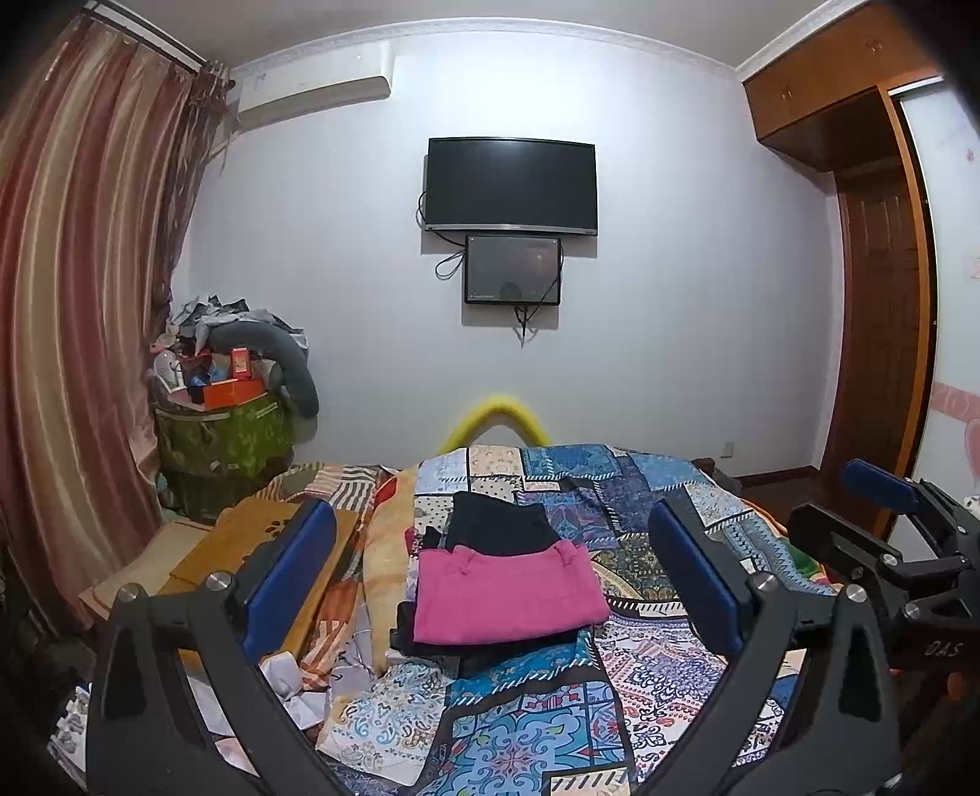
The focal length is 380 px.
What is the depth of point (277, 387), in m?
1.48
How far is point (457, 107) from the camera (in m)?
1.37
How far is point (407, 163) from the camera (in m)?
1.44
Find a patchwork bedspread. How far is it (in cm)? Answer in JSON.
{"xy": [549, 700], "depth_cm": 27.8}
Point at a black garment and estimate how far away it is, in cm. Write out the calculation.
Pixel: (491, 526)
Edges: (449, 520), (556, 532)
Apparent span = √((556 − 449)² + (532 − 520)²) = 108 px
Actual span ≈ 18.9 cm
Distance = focal length × actual span / apparent span = 380 × 18.9 / 108 = 66.5 cm
